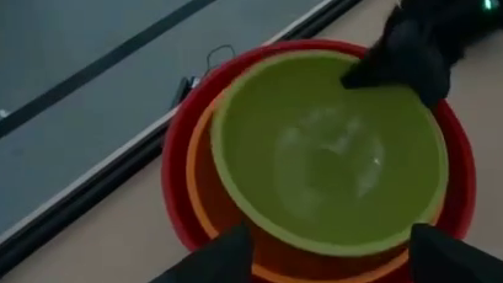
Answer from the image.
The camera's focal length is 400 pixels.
Vertical fingertip aim correction toward the orange bowl near x=277, y=273 (wrist cam) = down
the orange bowl near x=277, y=273 left or right of hand = left
fingertips to the orange bowl near x=277, y=273 along approach axis (metres) = 0.163
